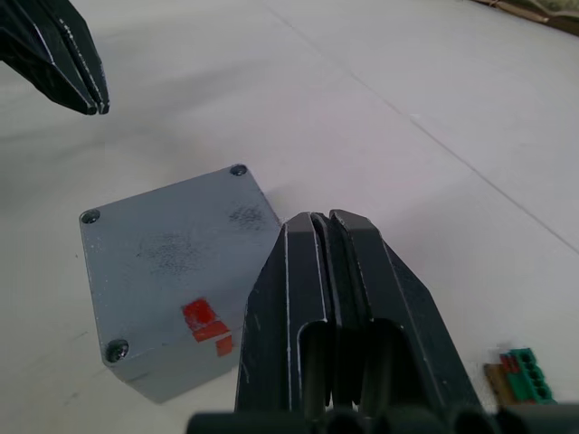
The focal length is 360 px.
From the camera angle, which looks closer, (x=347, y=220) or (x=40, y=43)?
(x=347, y=220)

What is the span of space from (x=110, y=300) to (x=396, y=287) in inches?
3.99

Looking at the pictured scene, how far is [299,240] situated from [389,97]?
269 mm

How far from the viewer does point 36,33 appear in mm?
127

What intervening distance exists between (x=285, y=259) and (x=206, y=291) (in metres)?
0.065

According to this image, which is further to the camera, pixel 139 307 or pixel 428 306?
pixel 139 307

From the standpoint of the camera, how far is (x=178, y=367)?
5.11 inches

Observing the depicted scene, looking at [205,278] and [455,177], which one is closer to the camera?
[205,278]

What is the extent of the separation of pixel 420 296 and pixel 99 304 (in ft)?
0.349

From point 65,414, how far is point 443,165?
257mm

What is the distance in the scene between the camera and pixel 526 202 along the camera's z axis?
22.9cm

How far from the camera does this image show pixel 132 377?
12.0 cm

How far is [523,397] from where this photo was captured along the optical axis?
0.487 ft

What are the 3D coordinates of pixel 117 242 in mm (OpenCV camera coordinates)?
(-67, 11, 137)

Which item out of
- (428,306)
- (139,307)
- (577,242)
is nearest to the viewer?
(428,306)

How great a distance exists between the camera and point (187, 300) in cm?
12.3

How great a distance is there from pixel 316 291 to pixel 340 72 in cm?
30.8

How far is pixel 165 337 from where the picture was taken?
0.377ft

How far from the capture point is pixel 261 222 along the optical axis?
14.5 centimetres

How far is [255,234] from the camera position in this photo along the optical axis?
14.2cm

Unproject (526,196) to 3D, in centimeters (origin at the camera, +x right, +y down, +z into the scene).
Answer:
(15.8, -1.1, 23.2)

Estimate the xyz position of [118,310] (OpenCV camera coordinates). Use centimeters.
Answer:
(-5.8, 3.3, 12.0)

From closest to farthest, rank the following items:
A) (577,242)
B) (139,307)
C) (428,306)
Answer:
(428,306) < (139,307) < (577,242)
